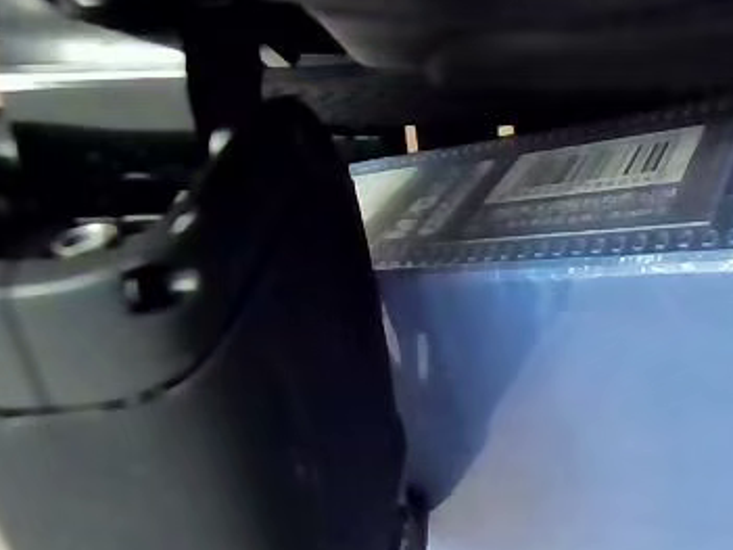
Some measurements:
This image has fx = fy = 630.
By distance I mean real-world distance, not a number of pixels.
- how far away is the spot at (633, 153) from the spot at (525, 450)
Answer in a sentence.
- Measured point to point, the spot at (525, 450) and the spot at (633, 153) are 4.4 cm apart.
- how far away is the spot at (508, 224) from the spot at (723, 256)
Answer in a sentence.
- Measured point to point, the spot at (723, 256) and the spot at (508, 224) are 2.8 cm apart.
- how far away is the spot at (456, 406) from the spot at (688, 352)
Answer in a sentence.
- Measured point to point, the spot at (688, 352) and the spot at (456, 406) are 3.3 cm apart.
